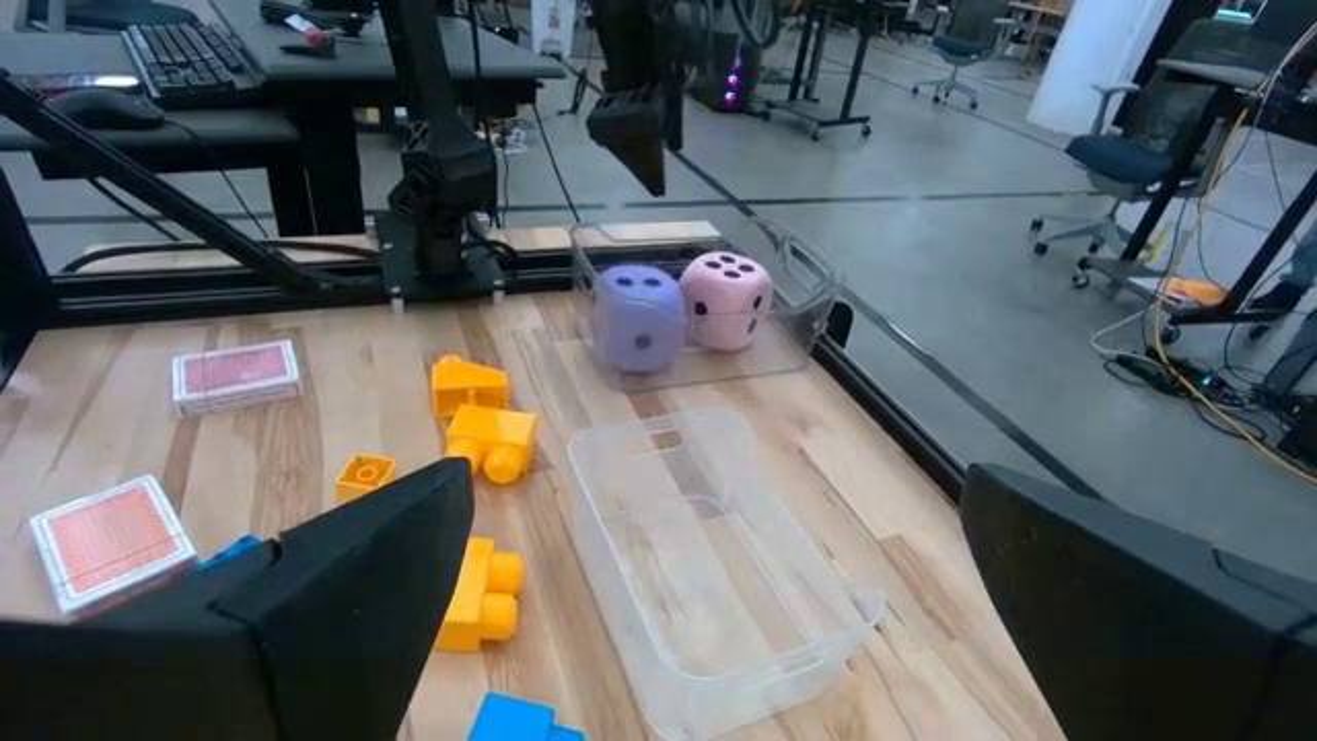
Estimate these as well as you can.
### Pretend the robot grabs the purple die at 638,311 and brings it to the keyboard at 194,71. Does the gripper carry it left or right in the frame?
Left

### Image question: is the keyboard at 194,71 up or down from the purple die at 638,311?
Up

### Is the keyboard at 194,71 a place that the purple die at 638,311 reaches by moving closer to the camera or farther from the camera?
Farther

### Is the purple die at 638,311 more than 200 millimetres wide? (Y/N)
N

